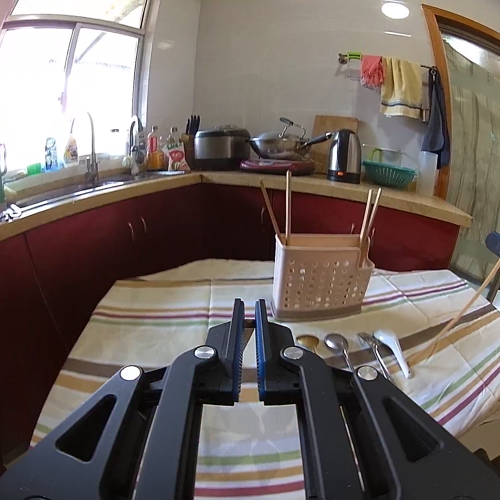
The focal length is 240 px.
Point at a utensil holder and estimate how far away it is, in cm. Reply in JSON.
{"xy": [319, 278], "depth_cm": 37.8}
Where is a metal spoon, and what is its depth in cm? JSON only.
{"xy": [336, 342], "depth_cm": 34.3}
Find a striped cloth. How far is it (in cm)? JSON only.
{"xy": [152, 318], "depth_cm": 39.7}
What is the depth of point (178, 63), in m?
1.291
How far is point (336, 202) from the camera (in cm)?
77.7
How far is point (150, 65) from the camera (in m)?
1.112
